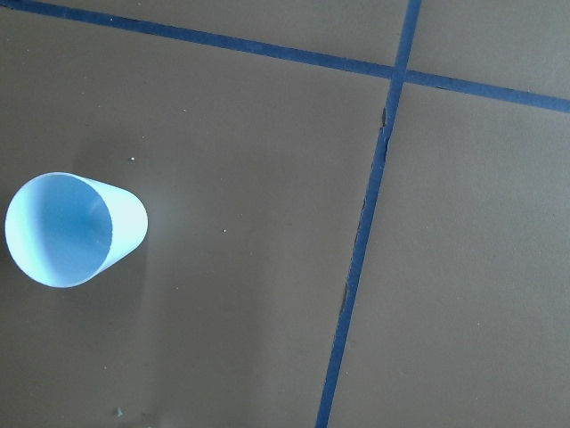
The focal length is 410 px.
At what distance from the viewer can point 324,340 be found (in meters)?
0.353

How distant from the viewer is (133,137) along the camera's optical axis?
353 mm

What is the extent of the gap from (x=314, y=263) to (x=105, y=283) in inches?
7.25

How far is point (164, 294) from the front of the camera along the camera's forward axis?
359mm

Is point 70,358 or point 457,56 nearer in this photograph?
point 457,56

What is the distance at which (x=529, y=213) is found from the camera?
338 mm

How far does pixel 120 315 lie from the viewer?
0.362 m

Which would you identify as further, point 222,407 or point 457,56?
point 222,407

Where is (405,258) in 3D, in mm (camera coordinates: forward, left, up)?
(346, -100, -38)

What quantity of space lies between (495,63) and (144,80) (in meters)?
0.290

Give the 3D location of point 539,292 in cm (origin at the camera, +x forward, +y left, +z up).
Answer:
(34.1, -21.0, -6.7)

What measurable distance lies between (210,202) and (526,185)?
263mm

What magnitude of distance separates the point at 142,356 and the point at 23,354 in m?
0.109

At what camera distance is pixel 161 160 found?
0.353m

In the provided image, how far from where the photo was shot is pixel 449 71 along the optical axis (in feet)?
1.101

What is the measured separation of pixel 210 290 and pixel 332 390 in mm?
137

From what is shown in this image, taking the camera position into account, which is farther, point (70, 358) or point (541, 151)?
point (70, 358)

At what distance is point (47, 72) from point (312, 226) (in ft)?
0.863

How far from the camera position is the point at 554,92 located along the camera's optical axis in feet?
1.089

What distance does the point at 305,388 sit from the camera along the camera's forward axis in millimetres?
356

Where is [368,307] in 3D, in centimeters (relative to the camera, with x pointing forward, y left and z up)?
(35.0, -7.0, -8.0)
